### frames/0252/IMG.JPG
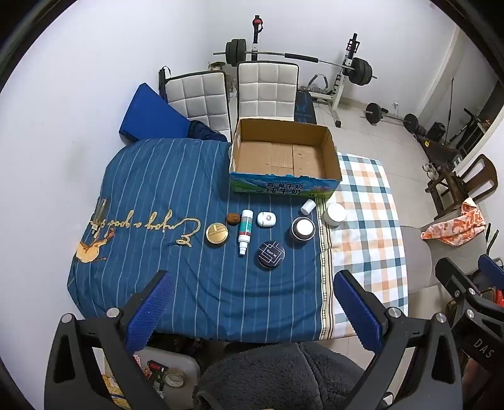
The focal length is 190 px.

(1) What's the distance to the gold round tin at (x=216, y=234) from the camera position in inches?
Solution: 21.3 inches
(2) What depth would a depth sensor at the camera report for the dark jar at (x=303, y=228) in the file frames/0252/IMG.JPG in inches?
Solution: 20.8 inches
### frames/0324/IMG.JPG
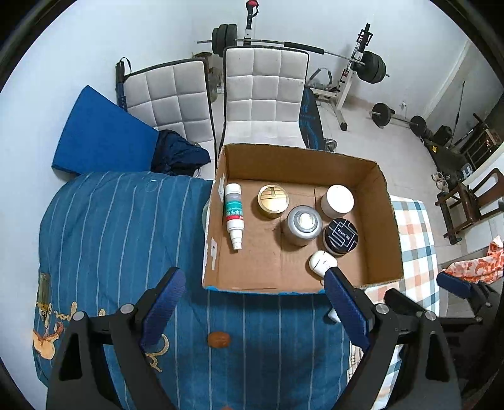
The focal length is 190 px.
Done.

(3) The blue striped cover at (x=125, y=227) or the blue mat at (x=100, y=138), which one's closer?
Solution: The blue striped cover
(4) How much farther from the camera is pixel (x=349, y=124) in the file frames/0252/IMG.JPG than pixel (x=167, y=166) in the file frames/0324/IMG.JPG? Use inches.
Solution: 46.6 inches
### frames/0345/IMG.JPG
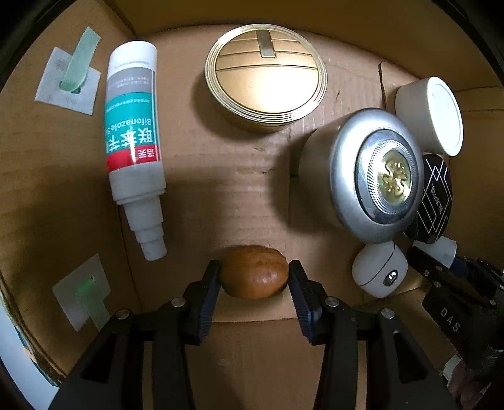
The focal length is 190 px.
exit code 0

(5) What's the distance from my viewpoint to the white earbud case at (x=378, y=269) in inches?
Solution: 4.3 inches
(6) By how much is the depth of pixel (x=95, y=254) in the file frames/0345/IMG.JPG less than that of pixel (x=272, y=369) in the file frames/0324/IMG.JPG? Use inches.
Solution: 7.5 inches
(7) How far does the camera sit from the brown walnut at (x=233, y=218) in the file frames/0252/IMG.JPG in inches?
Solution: 22.4 inches
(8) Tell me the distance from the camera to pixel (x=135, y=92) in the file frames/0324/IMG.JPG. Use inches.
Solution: 22.7 inches
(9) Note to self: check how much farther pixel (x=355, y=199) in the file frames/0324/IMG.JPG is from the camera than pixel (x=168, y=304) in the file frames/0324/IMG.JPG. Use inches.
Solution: 13.6 inches
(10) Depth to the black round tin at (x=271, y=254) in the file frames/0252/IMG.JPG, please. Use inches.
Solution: 20.4 inches
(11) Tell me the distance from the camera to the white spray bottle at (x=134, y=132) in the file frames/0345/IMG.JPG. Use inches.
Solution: 2.8 inches
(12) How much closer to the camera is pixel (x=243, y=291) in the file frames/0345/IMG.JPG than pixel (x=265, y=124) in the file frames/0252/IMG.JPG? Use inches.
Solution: 21.7 inches
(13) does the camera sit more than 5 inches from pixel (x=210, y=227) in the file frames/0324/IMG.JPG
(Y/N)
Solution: Y
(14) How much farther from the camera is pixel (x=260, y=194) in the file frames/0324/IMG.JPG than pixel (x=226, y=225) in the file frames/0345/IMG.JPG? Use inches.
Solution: 10.8 inches
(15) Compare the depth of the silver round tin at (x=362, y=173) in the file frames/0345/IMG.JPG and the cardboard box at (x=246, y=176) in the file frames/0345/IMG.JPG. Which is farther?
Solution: The cardboard box
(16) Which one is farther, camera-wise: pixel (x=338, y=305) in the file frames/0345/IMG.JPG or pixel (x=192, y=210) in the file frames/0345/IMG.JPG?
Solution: Pixel (x=192, y=210) in the file frames/0345/IMG.JPG
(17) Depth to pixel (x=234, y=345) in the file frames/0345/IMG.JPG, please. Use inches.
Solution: 4.7 inches
